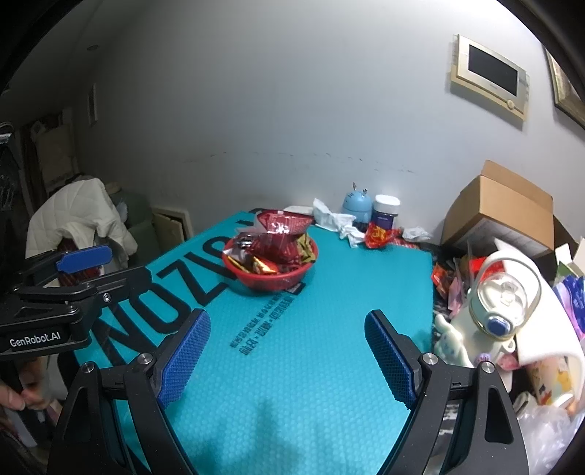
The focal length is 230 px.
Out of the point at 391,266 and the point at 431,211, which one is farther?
the point at 431,211

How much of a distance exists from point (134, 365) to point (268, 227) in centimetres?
29.9

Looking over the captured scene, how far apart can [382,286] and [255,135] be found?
599mm

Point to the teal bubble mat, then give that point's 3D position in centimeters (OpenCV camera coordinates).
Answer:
[311,329], at (3.5, 12.4, 33.1)

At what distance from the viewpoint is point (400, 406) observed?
20.2 cm

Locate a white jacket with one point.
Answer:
[80,216]

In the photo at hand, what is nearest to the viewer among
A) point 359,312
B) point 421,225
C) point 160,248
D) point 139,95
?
point 359,312

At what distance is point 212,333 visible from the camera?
0.325m

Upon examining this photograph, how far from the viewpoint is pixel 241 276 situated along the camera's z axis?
1.215 ft

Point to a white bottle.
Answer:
(501, 307)

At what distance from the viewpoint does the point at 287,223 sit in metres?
0.357

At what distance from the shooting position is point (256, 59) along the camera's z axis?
0.522 m

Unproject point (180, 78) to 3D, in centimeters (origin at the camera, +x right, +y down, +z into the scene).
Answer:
(-46.3, -73.1, 66.8)

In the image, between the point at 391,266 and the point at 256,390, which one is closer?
the point at 256,390

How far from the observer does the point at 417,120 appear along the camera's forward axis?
0.433 meters

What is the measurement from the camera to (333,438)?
183mm

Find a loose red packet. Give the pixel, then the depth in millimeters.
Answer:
(378,236), 509 millimeters

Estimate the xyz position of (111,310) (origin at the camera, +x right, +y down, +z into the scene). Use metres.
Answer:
(-0.361, 0.124, 0.342)

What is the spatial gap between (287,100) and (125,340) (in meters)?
0.718

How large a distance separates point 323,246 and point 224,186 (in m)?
0.514

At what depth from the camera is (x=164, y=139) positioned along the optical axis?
87.7 centimetres

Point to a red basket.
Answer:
(272, 280)
